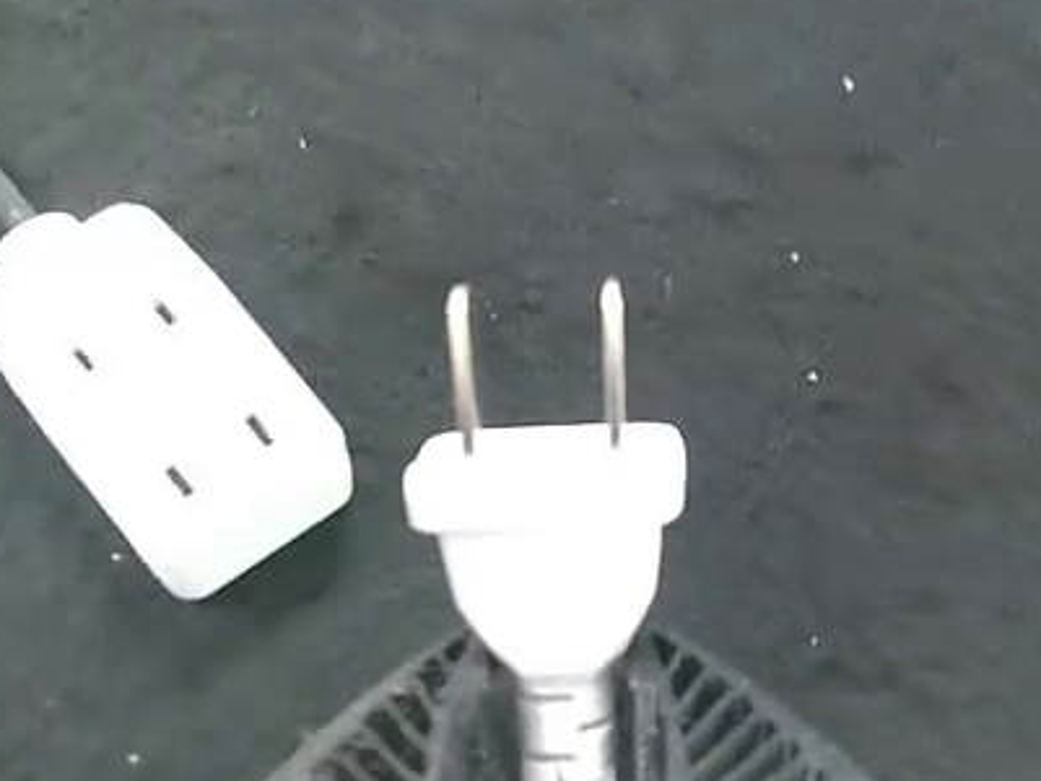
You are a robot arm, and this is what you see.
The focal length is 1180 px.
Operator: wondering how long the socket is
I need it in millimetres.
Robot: 56 mm.
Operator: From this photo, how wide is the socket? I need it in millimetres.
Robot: 30 mm.
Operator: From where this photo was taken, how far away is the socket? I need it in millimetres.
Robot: 152 mm.
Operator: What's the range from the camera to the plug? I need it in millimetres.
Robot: 109 mm.
